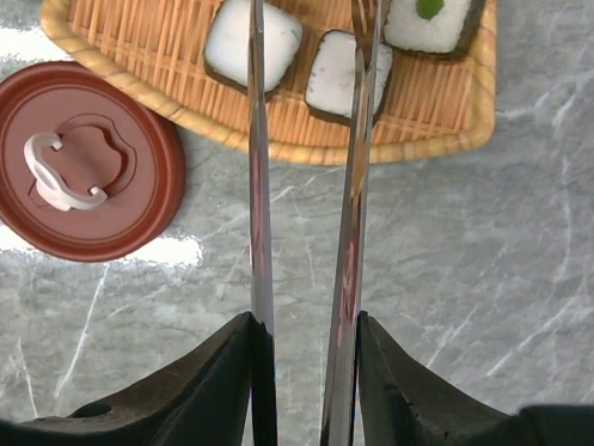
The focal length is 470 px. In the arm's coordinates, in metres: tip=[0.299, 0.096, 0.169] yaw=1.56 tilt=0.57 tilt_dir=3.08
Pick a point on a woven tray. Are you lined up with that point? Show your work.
Woven tray: pixel (138, 32)
Going straight down, the gripper lands at: (306, 221)
Error right in the picture ≈ -0.086 m
Error up in the picture ≈ 0.106 m
Picture right, in the arm's axes = (cos(yaw), sin(yaw)) = (cos(1.56), sin(1.56)) = (0.011, 1.000)
Picture up, in the arm's axes = (-sin(yaw), cos(yaw)) = (-1.000, 0.011)
Move = error right * picture right + error up * picture up = -0.086 * (0.011, 1.000) + 0.106 * (-1.000, 0.011) = (-0.107, -0.085) m
Goal = tip + move = (0.299, 0.096) + (-0.107, -0.085) = (0.192, 0.011) m
Distance to move = sqrt((-0.107)^2 + (-0.085)^2) = 0.137 m
Lined up (within 0.02 m)? 0.137 >= 0.02, so no
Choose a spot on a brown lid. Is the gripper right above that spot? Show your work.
Brown lid: pixel (122, 154)
Going straight down, the gripper lands at: (306, 221)
Error right in the picture ≈ -0.104 m
Error up in the picture ≈ 0.044 m
Picture right, in the arm's axes = (cos(yaw), sin(yaw)) = (cos(1.56), sin(1.56)) = (0.011, 1.000)
Picture up, in the arm's axes = (-sin(yaw), cos(yaw)) = (-1.000, 0.011)
Move = error right * picture right + error up * picture up = -0.104 * (0.011, 1.000) + 0.044 * (-1.000, 0.011) = (-0.045, -0.104) m
Goal = tip + move = (0.299, 0.096) + (-0.045, -0.104) = (0.254, -0.008) m
Distance to move = sqrt((-0.045)^2 + (-0.104)^2) = 0.113 m
Lined up (within 0.02 m)? 0.113 >= 0.02, so no
